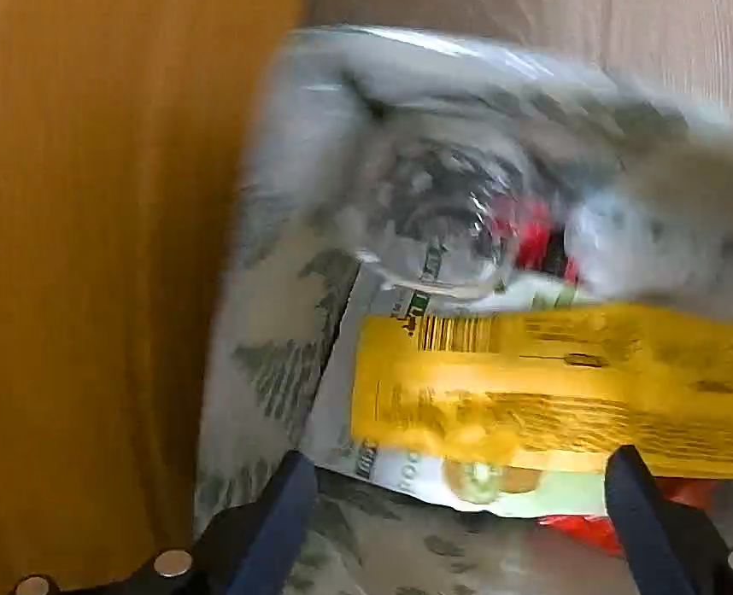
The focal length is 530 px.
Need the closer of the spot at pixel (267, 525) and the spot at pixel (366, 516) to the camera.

spot at pixel (267, 525)

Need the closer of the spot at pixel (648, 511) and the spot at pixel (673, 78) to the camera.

spot at pixel (648, 511)

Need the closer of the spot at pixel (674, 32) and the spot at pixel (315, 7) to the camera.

spot at pixel (674, 32)

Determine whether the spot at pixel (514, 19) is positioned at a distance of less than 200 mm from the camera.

no

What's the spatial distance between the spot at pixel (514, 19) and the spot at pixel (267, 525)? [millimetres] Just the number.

337

